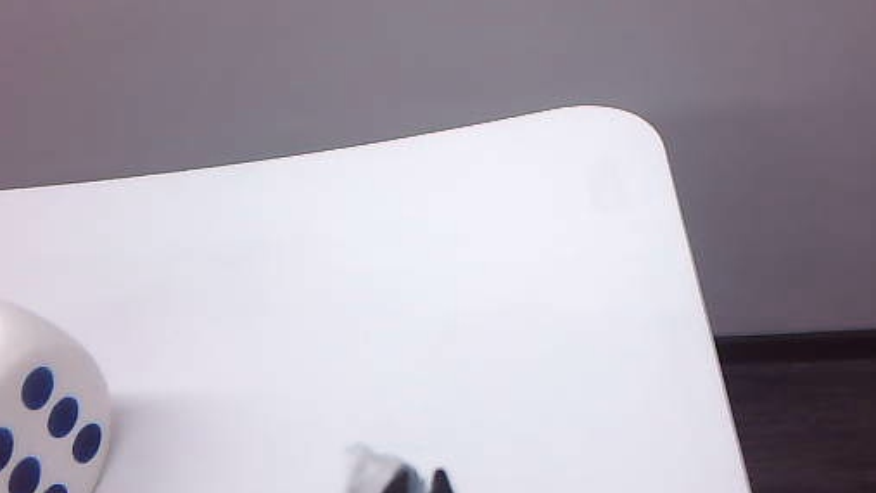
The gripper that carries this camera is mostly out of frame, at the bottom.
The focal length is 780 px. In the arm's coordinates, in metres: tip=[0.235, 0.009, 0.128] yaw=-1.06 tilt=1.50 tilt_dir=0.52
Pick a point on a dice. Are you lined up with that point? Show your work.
Dice: pixel (21, 407)
Spot straight below the gripper: below the image
Offset right in the image ≈ -0.184 m
Offset up in the image ≈ 0.124 m
Image right, in the arm's axes = (cos(yaw), sin(yaw)) = (cos(-1.06), sin(-1.06)) = (0.489, -0.872)
Image up, in the arm's axes = (-sin(yaw), cos(yaw)) = (0.872, 0.489)
Move = offset right × image right + offset up × image up = -0.184 × (0.489, -0.872) + 0.124 × (0.872, 0.489) = (0.018, 0.221) m
Goal = tip + move = (0.235, 0.009) + (0.018, 0.221) = (0.253, 0.230) m
Length of the move = √(0.018² + 0.221²) = 0.222 m
Lined up (within 0.02 m)? 0.222 ≥ 0.02, so no
